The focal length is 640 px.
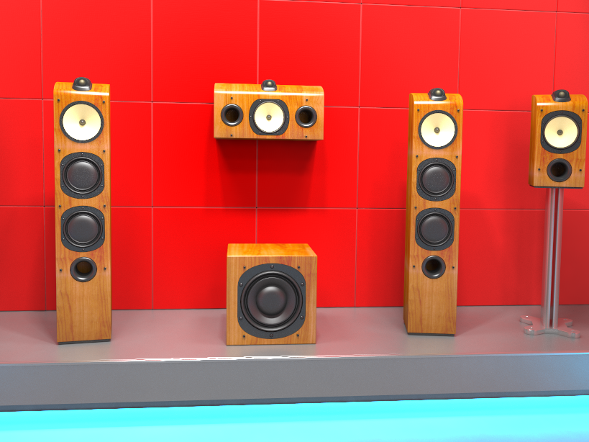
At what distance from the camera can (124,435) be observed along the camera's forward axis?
91.4 inches

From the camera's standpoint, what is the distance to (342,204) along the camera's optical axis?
316cm

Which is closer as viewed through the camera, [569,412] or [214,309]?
[569,412]

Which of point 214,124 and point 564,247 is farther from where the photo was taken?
point 564,247

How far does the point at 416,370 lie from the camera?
8.05 ft

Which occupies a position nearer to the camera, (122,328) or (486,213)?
(122,328)

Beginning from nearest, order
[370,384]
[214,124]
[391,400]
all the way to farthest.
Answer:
1. [370,384]
2. [391,400]
3. [214,124]

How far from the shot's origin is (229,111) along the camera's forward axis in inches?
121

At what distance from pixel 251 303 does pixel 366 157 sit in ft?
3.36

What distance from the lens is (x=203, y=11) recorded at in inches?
118

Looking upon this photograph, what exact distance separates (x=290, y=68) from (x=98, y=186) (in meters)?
1.11

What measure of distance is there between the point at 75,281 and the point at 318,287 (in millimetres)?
1185

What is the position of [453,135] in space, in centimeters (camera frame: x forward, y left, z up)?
(263, -66, 35)

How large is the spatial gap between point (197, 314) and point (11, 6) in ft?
5.44

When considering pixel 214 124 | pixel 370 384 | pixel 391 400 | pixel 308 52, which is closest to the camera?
pixel 370 384

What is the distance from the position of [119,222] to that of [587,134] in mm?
2399

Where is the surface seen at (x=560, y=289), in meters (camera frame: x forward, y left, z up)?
(3.31, -1.39, -0.36)

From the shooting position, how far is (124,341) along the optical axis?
2602 millimetres

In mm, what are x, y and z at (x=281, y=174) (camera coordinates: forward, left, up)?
(3120, 63, 228)

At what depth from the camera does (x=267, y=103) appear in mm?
2851

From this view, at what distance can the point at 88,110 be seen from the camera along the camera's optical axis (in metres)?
2.49

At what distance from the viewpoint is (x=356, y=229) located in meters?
3.18

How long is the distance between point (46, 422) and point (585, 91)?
9.53 ft
